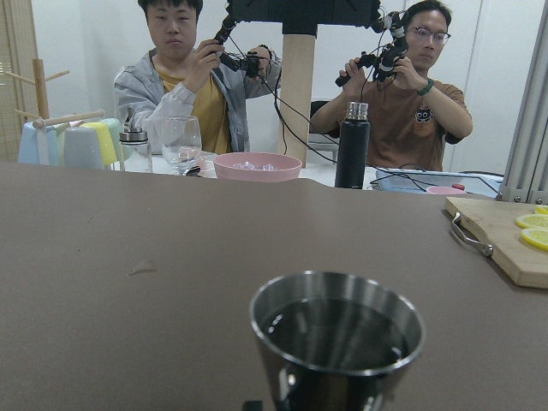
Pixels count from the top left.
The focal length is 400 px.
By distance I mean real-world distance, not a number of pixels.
Tell me how far it is between the point at column 301, row 68 and the point at column 492, row 51.
That's roughly 1721 mm.
How much further away from here is the point at column 492, row 51 than the point at column 433, row 145?
Approximately 742 mm.
From this vantage point, how far off is the point at column 420, row 20?
1469 mm, roughly.
does the point at column 301, row 68 exceed 2000 mm in distance from the camera
no
Depth ordering question: the point at column 262, row 184 in front of the point at column 326, row 207 relative to the camera?
no
In this picture, how far from the camera is the point at column 329, row 20?
Approximately 1138 mm.
